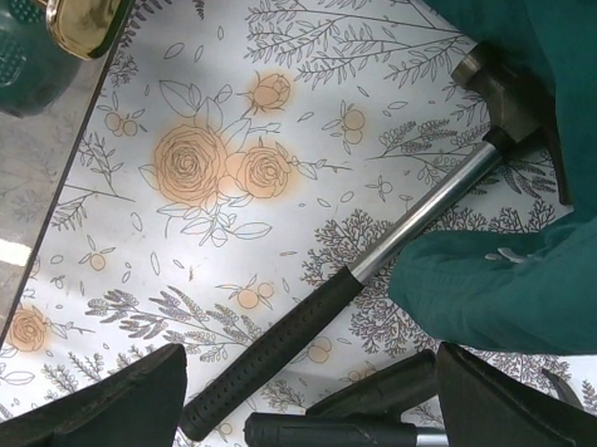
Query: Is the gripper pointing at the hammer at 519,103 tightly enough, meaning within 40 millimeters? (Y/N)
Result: N
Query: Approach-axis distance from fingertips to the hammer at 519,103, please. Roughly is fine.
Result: Looking down the gripper's axis, the fingertips are behind the hammer at 519,103 by 120 millimeters.
